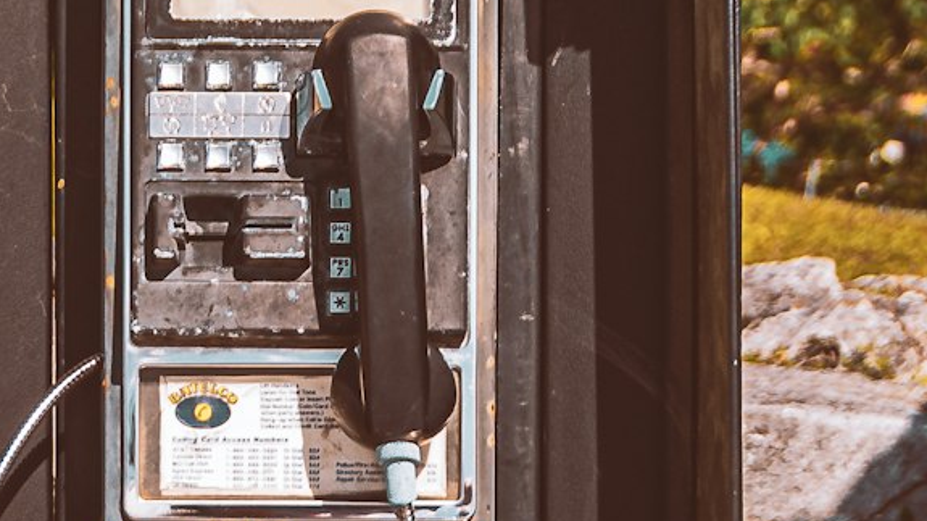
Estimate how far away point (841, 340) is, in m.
2.760
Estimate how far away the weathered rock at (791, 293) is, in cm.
283.4
